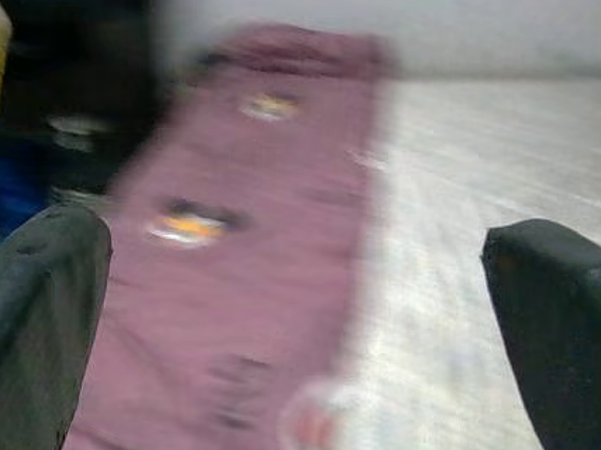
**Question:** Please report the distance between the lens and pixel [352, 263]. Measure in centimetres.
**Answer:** Approx. 77.6 cm

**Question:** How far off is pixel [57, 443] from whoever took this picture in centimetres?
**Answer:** Approx. 7.7 cm

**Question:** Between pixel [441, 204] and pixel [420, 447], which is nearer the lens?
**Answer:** Pixel [420, 447]

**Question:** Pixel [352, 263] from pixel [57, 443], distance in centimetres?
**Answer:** Approx. 70.7 cm

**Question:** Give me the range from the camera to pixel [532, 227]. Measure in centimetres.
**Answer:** Approx. 9.9 cm

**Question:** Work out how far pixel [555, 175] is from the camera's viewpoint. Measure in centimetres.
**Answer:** Approx. 100.7 cm

